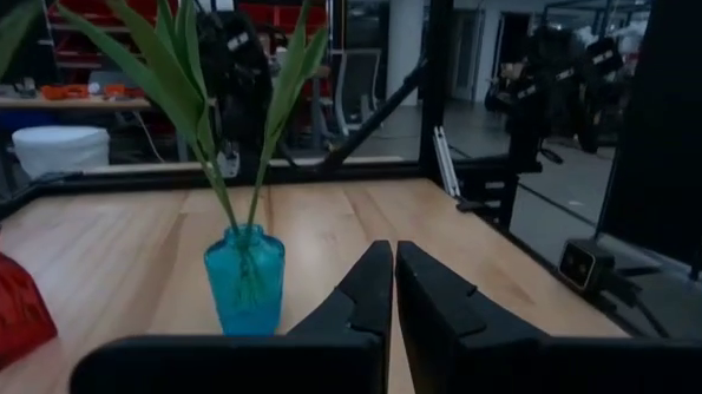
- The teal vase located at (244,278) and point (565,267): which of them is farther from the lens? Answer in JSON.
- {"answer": "point (565,267)"}
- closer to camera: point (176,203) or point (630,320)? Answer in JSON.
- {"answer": "point (630,320)"}
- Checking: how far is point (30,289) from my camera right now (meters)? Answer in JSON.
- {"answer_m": 0.333}
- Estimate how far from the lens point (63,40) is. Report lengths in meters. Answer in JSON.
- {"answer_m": 3.068}
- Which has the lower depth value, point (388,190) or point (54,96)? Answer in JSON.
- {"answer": "point (388,190)"}
